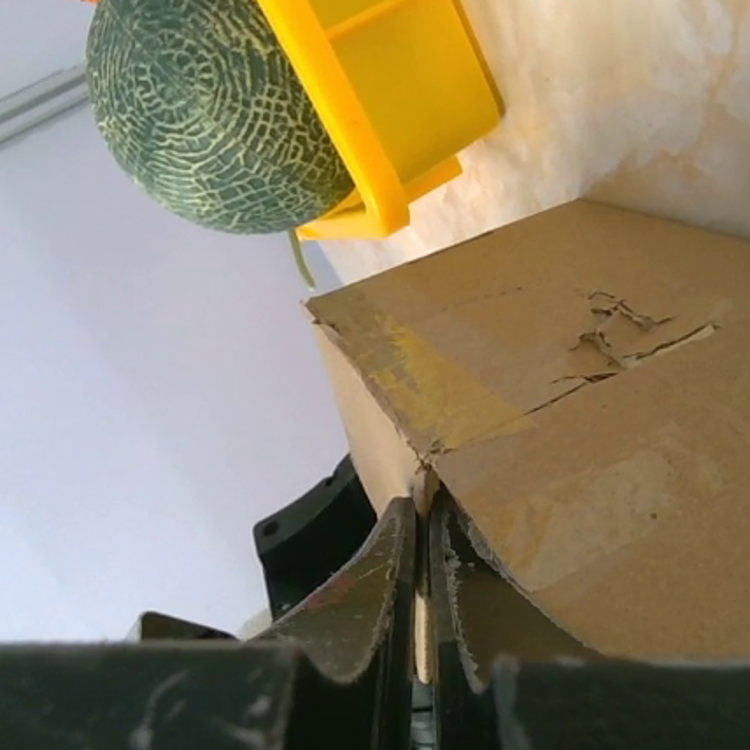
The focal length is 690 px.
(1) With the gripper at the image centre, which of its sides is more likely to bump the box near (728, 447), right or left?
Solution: Right.
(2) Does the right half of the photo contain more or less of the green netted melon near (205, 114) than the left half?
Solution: Less.
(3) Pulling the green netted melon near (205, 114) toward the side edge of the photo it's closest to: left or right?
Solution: Left.
